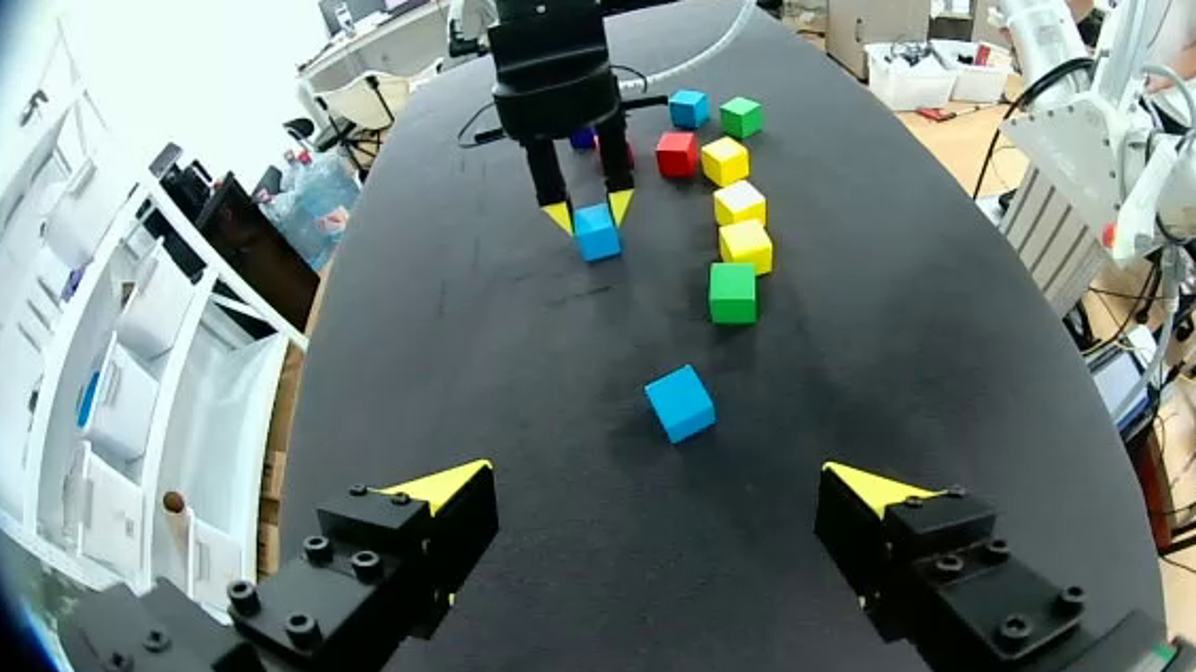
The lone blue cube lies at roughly 24.8 cm from the camera.
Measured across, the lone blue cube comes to 3.1 cm.
